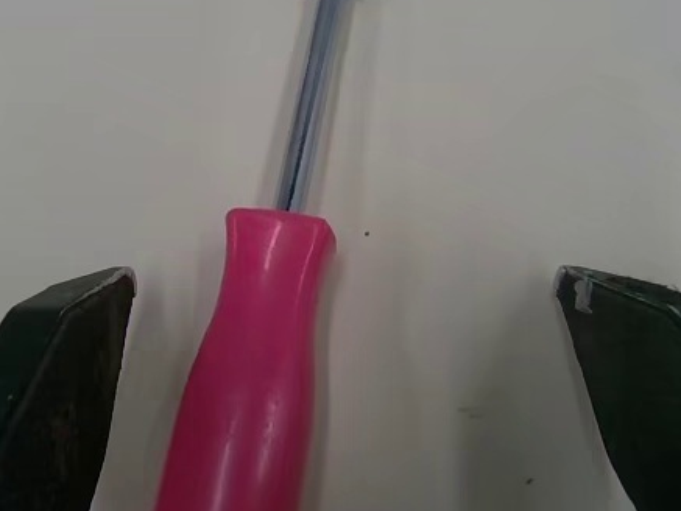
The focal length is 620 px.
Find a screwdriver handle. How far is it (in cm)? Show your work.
Location: (232, 475)
Edges: (182, 399), (311, 425)
Apparent size = √((311 − 182)² + (425 − 399)²) = 132 px
True size ≈ 2.1 cm
Distance = focal length × true size ÷ apparent size = 620 × 2.1 ÷ 132 = 9.9 cm
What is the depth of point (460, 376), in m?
0.104
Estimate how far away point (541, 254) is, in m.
0.109
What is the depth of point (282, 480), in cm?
9.1
